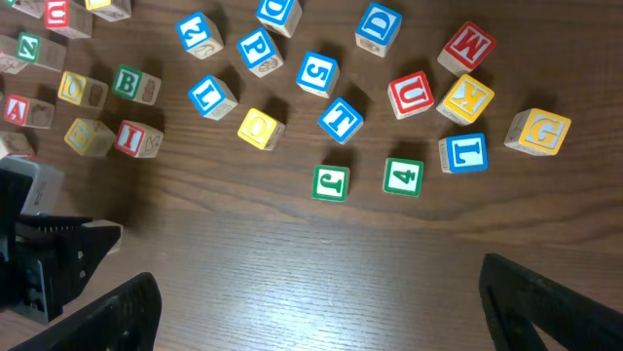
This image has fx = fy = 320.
- Gust hitting the yellow cube at 468,97 on its centre-facing side: would it move left or right in the photo?
- right
- If the yellow cube at 468,97 rolls and bumps the wooden cube at 139,137, does the wooden cube at 139,137 get pushed left or right as the camera sees it?
- left
- If a laser pointer held at the green-lettered block at 329,175 put its dot on the wooden cube at 139,137, in which direction across the image was it shining, right or left?
- left
